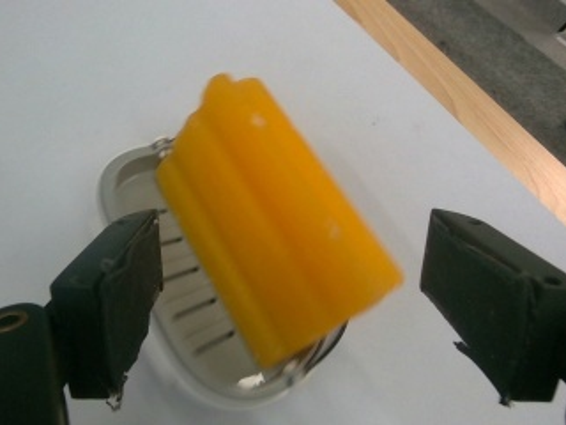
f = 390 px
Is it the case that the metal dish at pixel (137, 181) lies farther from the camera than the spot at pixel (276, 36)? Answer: nope
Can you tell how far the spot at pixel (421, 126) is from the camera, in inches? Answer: The depth is 10.4 in.
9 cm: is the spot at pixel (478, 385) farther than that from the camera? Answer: yep
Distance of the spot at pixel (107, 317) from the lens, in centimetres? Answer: It's roughly 6.7 cm from the lens.
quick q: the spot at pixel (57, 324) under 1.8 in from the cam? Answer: nope
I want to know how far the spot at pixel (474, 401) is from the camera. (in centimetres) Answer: About 20.3 cm from the camera.
